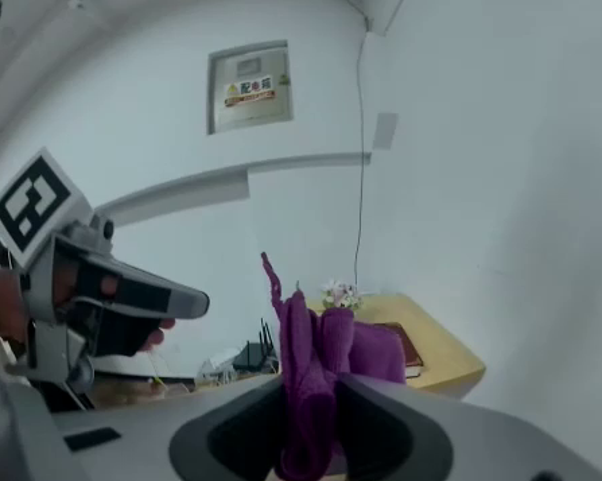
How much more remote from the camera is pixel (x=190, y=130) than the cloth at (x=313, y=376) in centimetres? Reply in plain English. The front-to-back separation from the cloth at (x=313, y=376) back to pixel (x=190, y=130) is 92.7 cm.
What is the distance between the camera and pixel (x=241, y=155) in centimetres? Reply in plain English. Looking through the camera, pixel (x=241, y=155) is about 101.7 cm away.
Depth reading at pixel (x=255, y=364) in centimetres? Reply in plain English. Pixel (x=255, y=364) has a depth from the camera of 105.6 cm.
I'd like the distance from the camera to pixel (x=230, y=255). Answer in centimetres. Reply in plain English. By my estimate, pixel (x=230, y=255) is 124.0 cm from the camera.
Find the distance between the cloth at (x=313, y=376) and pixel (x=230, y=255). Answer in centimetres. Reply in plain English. Going straight from the cloth at (x=313, y=376) to pixel (x=230, y=255) covers 123.8 cm.
